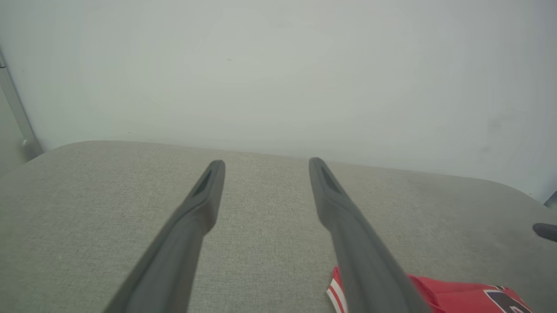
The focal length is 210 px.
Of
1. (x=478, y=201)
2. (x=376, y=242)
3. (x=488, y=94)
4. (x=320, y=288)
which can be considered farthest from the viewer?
(x=488, y=94)

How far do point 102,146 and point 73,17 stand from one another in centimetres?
32.9

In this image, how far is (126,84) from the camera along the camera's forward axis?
538mm

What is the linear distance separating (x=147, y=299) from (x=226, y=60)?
1.786 ft

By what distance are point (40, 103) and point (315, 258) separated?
0.796 meters

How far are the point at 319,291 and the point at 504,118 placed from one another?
0.825 metres

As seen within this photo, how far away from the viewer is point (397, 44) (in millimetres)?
526

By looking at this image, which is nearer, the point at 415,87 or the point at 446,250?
the point at 446,250

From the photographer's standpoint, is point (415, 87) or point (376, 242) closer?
point (376, 242)

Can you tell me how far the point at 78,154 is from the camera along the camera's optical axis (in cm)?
37.5

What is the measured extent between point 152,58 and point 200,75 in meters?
0.117

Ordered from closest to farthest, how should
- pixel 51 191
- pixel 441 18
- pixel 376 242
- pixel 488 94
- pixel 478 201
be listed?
pixel 376 242 < pixel 51 191 < pixel 478 201 < pixel 441 18 < pixel 488 94

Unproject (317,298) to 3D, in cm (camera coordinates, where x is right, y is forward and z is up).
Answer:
(4.0, 20.9, -15.1)

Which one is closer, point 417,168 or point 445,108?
point 445,108

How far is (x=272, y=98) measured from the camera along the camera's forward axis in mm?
571

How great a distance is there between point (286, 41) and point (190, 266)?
21.06 inches

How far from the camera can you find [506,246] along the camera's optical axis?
30.5 cm

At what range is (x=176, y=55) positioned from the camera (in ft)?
1.684

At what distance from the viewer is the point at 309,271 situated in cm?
23.3

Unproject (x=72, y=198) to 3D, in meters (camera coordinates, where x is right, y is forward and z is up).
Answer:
(-0.277, 0.275, -0.069)

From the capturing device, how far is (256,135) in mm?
618

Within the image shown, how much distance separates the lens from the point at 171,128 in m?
0.597

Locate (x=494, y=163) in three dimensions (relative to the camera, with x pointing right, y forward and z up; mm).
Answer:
(755, 712, -56)
